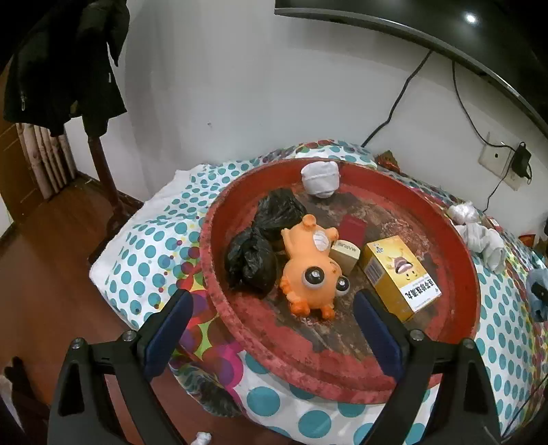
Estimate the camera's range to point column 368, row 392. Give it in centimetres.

9.0cm

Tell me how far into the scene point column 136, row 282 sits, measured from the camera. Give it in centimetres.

30.7cm

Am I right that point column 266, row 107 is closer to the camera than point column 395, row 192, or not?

no

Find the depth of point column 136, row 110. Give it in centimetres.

64.1cm

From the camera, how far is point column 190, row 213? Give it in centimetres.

47.4cm

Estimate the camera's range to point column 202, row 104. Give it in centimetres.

53.3cm

